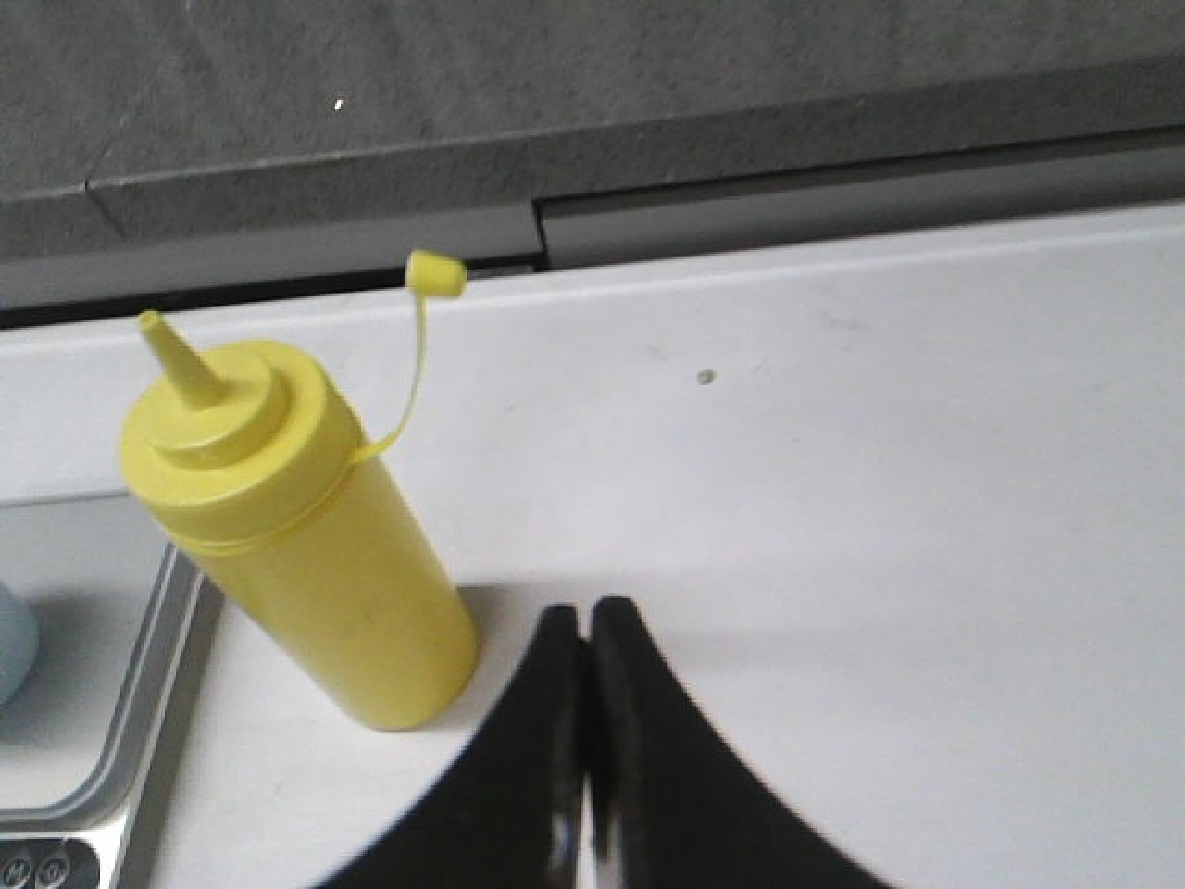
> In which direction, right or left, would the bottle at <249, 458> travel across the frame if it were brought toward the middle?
right
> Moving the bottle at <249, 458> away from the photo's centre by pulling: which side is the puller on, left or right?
left
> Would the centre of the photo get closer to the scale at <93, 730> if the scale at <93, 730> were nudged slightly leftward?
no
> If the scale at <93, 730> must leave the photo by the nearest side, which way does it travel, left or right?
left
